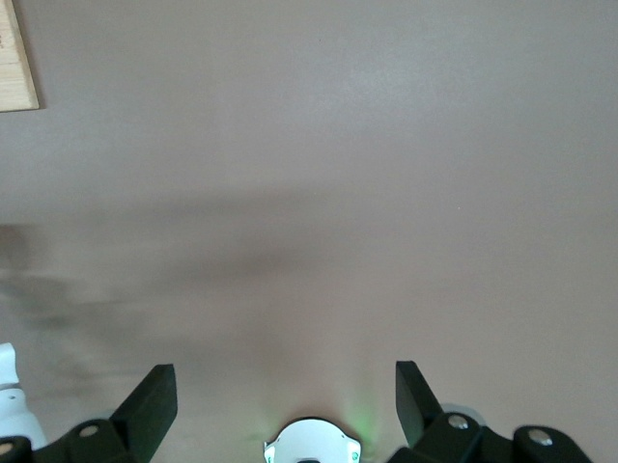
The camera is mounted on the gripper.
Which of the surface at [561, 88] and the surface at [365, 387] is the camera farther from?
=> the surface at [365, 387]
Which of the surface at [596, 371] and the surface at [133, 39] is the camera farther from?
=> the surface at [596, 371]
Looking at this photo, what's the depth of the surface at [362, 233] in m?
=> around 0.616 metres
